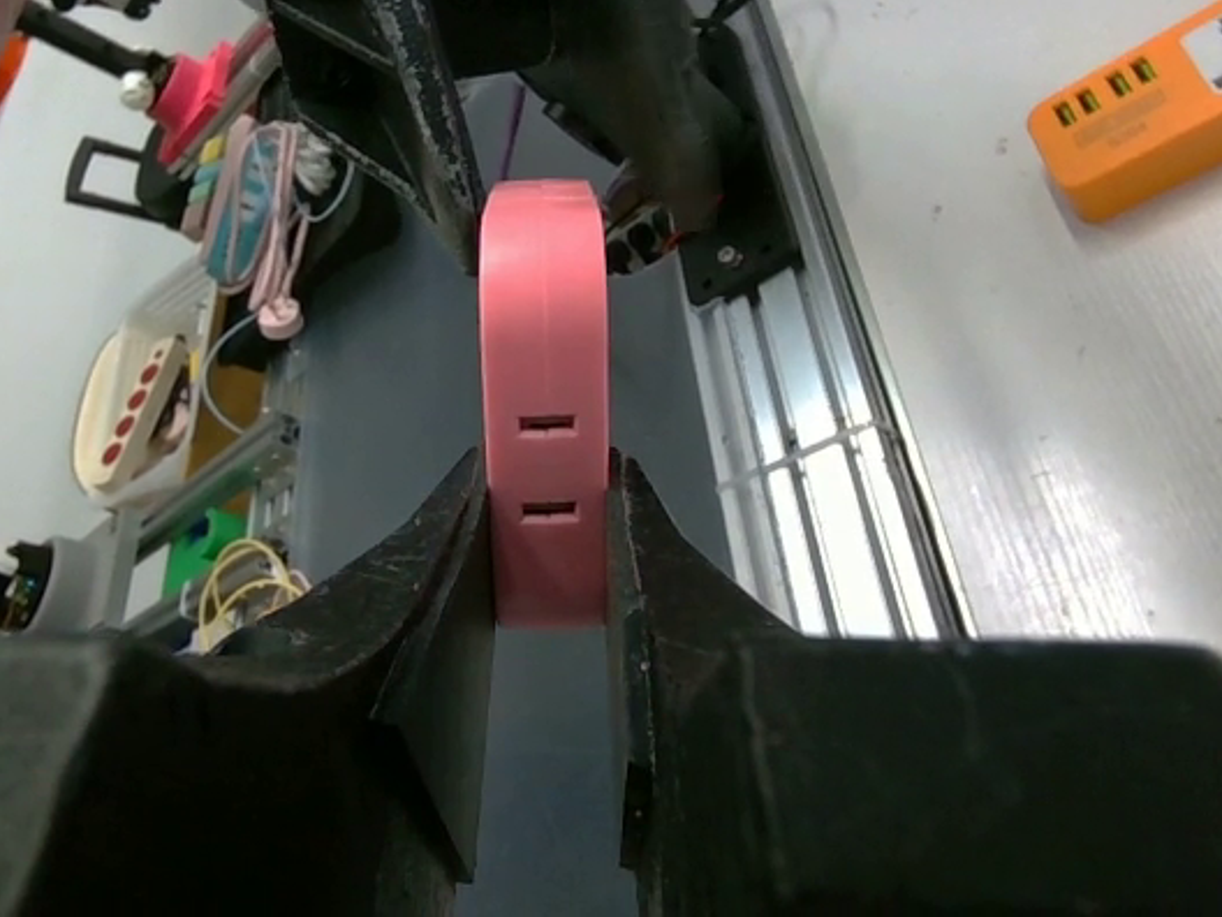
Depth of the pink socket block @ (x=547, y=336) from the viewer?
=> 4.6 in
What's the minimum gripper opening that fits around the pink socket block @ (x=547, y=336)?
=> 0.6 in
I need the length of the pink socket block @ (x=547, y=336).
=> 2.5 in
